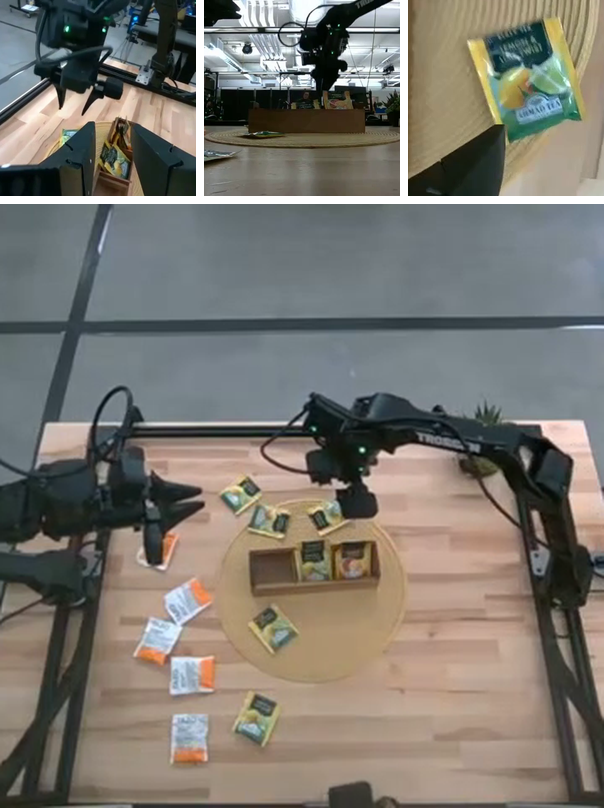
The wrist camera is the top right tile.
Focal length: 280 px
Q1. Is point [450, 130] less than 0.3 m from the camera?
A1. Yes.

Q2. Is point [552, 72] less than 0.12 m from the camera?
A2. No.

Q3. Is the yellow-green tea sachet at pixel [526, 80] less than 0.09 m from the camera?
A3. No.

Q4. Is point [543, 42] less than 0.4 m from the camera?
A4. Yes.

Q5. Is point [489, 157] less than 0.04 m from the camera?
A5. No.

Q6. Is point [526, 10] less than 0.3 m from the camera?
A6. Yes.

